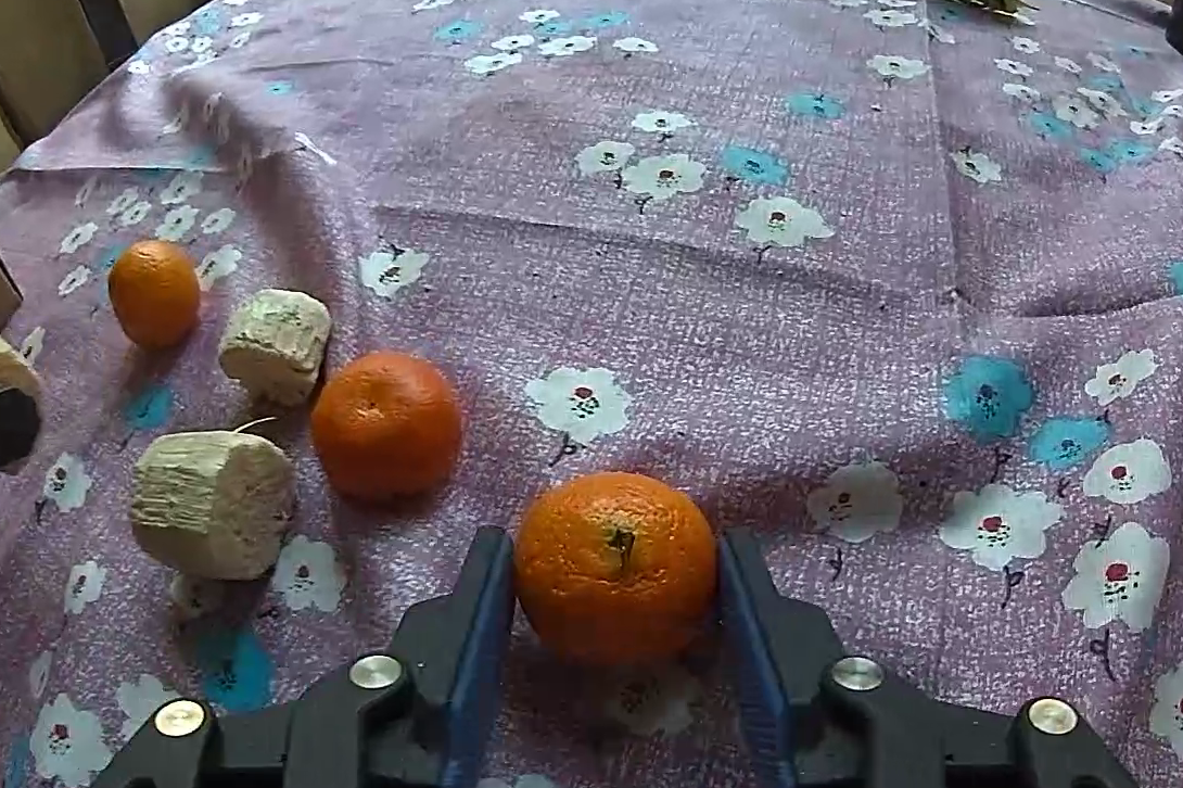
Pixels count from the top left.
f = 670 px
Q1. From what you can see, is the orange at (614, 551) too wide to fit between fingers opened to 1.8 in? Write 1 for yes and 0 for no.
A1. 0

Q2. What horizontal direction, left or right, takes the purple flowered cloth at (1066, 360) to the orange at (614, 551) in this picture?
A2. left

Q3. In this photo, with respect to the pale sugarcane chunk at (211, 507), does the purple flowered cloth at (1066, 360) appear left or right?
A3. right

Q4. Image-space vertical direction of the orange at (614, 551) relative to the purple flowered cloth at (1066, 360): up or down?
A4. down

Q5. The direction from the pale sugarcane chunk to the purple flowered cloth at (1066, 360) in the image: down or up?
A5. up

